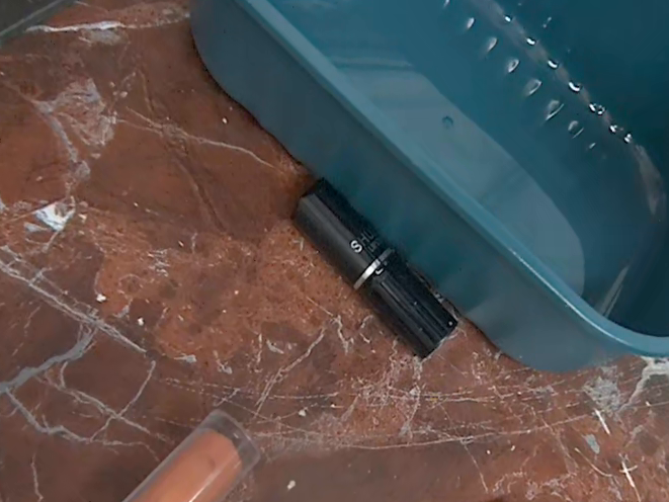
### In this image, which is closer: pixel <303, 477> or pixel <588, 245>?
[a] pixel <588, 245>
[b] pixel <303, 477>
[b]

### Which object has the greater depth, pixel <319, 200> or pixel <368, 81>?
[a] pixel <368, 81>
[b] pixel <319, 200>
[a]

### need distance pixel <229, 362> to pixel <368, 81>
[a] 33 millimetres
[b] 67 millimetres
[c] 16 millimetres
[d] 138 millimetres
[d]

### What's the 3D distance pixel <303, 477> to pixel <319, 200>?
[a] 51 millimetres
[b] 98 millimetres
[b]

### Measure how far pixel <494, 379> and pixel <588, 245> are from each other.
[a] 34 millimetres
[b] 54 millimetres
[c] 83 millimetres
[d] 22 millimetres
[c]

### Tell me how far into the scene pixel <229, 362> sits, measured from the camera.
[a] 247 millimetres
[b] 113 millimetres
[a]

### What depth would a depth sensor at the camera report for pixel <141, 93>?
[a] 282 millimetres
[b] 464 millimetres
[a]

